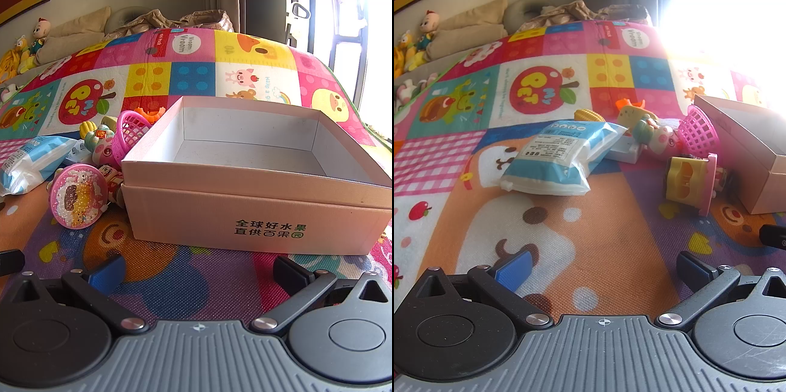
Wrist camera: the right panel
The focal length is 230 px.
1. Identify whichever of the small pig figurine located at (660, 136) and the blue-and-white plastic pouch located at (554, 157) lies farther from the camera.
the small pig figurine
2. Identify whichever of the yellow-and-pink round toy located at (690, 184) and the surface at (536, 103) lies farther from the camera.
the surface at (536, 103)
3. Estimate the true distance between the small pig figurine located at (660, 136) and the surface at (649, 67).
0.33 metres
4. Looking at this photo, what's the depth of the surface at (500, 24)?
0.87 metres
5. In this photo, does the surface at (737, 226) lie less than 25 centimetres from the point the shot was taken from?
yep
